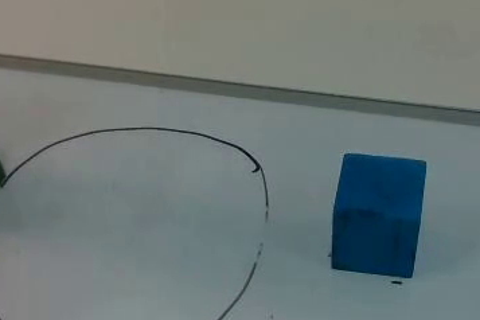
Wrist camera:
Input: What gripper opening do I need for the blue cube (centimeters)? Roughly is fine. Tell me briefly.
Output: Best guess: 5 centimeters.
Input: How long is the blue cube, as best you can tell (centimeters)? Roughly is fine. Answer in a sentence.
Output: It's about 7 centimeters long.
Input: Say the depth of the drawn circle. [centimeters] Roughly is fine. Tell me briefly.
Output: Looks like 50 centimeters.
